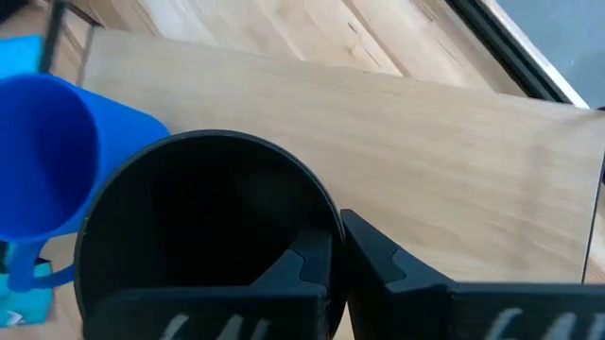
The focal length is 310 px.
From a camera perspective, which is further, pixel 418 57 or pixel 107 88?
pixel 418 57

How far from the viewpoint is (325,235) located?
83 millimetres

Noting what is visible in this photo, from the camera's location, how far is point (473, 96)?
0.236m

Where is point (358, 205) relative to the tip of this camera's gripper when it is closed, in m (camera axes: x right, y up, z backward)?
(0.028, -0.007, -0.123)

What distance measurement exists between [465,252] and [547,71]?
0.888 ft

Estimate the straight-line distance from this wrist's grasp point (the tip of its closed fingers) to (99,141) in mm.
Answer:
124

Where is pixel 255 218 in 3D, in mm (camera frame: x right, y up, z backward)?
(-22, -20, -131)

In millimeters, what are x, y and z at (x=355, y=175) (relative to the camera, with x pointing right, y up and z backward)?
(37, -3, -234)

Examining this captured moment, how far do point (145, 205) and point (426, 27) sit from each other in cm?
40.5

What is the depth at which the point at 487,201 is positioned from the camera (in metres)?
0.223

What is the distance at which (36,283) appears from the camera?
0.173m

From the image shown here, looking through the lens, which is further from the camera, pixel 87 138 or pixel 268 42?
pixel 268 42

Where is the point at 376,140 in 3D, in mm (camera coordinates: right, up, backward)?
(53, 24, -235)

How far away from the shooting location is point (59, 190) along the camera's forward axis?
0.201m

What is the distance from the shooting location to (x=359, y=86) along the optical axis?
245 mm

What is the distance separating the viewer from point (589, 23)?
36.3 centimetres

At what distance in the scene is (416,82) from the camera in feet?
0.792

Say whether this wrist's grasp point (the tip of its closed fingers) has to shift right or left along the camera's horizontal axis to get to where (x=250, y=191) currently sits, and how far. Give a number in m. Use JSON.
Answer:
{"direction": "left", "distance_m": 0.033}

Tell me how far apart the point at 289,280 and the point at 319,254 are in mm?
13

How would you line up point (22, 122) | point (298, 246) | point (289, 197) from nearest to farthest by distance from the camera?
point (298, 246)
point (289, 197)
point (22, 122)

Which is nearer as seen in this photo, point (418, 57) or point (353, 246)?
point (353, 246)

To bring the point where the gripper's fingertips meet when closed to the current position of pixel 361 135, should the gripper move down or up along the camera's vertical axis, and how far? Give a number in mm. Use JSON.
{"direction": "up", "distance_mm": 46}

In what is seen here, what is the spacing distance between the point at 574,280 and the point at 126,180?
0.901ft

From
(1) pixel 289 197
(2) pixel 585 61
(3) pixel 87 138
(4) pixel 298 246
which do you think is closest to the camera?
(4) pixel 298 246

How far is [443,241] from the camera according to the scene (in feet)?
0.734

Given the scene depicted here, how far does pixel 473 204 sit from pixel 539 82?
23.3 centimetres
